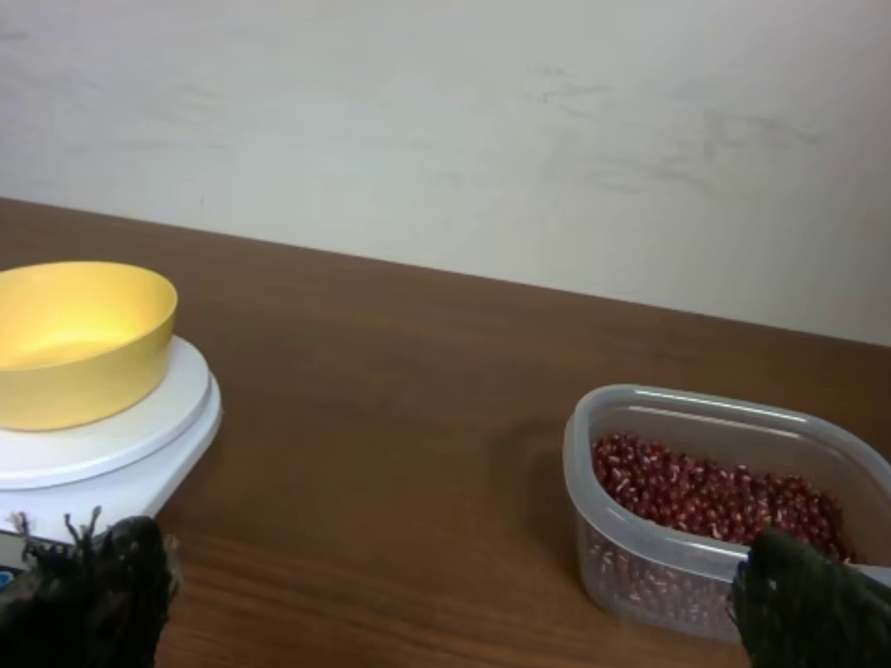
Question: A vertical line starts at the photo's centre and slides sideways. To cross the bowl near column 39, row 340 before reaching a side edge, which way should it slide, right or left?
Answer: left

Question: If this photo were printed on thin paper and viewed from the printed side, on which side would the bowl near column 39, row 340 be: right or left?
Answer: left

